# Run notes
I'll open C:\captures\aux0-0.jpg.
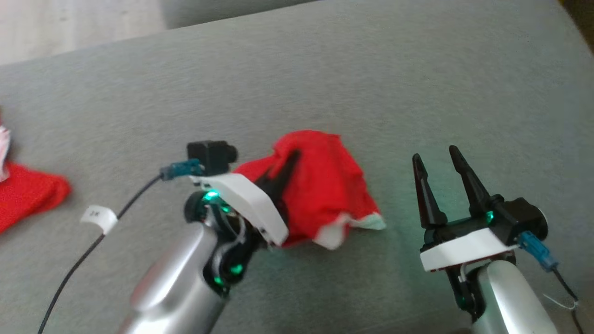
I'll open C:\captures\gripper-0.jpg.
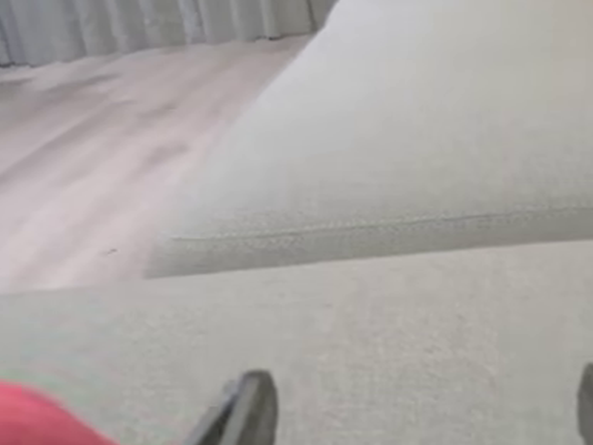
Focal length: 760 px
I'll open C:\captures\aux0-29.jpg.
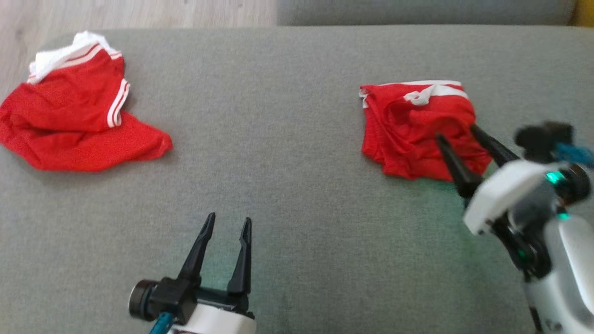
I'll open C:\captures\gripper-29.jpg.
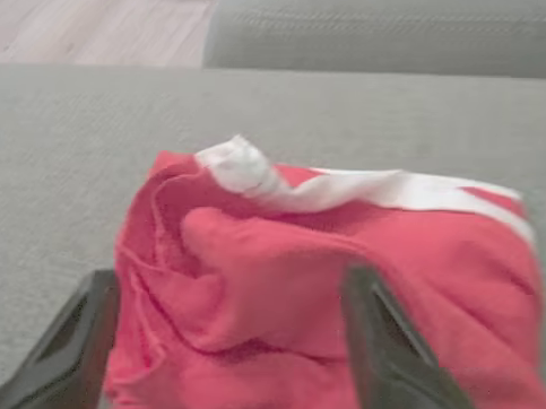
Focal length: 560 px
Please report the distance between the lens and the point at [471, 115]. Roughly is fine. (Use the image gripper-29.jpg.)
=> 1 ft.
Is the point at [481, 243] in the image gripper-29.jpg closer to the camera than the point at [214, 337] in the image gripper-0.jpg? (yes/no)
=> Yes.
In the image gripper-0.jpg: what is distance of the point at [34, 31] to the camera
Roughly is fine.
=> 13 ft.
